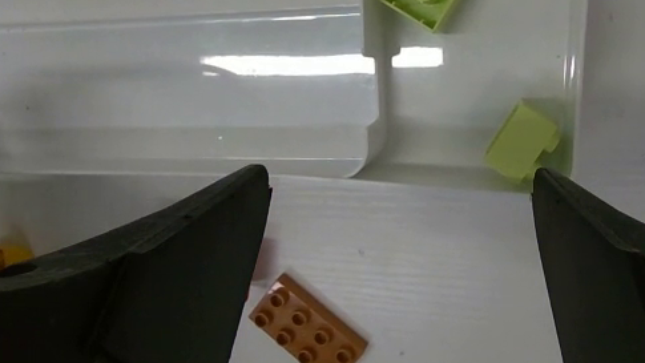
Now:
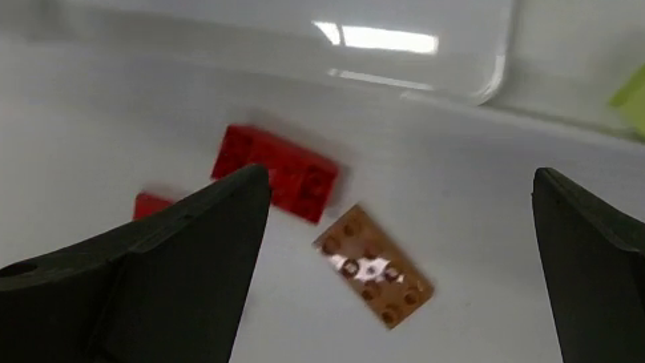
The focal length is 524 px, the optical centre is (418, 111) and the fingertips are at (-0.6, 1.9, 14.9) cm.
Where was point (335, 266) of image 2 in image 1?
[271, 335]
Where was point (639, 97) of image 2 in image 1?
[502, 143]
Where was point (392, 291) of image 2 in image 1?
[326, 352]
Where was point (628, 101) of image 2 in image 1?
[493, 148]
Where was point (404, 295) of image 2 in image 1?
[337, 355]
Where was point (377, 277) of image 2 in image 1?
[309, 341]
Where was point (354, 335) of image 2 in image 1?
out of view
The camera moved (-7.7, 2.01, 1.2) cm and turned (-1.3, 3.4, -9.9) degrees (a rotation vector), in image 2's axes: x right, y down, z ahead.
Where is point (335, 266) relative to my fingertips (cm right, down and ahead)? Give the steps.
In image 1: (271, 335)
Lens distortion: small
Without the rotation = (271, 335) rotated by (1.3, -3.4, 9.9) degrees = (202, 294)
Disparity in x = 202 − 335 = -133 px
Pixels from centre = 202 − 418 = -216 px
Depth = (focal length × move right − pixels from centre × move ahead) / disparity = (524 × (-7.7) − (-216) × 1.2) / (-133) = (-4034.8 − (-259.2)) / (-133) = -3775.6 / (-133) = 28.4 cm
Right of the camera = (x − centre x) × depth / focal length = (335 − 418) × 28.4 / 524 = -4.5 cm
Down from the camera = (y − centre y) × depth / focal length = (266 − 111) × 28.4 / 524 = 8.4 cm
From the fingertips = (right, down, depth) − fingertips = (-4.5, 8.4, 28.4) − (-0.6, 1.9, 14.9) = (-3.9, 6.5, 13.5) cm
Between the fingers? no
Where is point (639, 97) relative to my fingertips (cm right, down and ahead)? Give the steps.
In image 1: (502, 143)
Lens distortion: small
Without the rotation = (502, 143) rotated by (1.3, -3.4, 9.9) degrees = (465, 142)
Disparity in x = 465 − 639 = -174 px
Pixels from centre = 465 − 418 = 47 px
Depth = (focal length × move right − pixels from centre × move ahead) / disparity = (524 × (-7.7) − 47 × 1.2) / (-174) = (-4034.8 − 56.4) / (-174) = -4091.2 / (-174) = 23.5 cm
Right of the camera = (x − centre x) × depth / focal length = (639 − 418) × 23.5 / 524 = 9.9 cm
Down from the camera = (y − centre y) × depth / focal length = (97 − 111) × 23.5 / 524 = -0.6 cm
From the fingertips = (right, down, depth) − fingertips = (9.9, -0.6, 23.5) − (-0.6, 1.9, 14.9) = (10.5, -2.5, 8.6) cm
Between the fingers? no
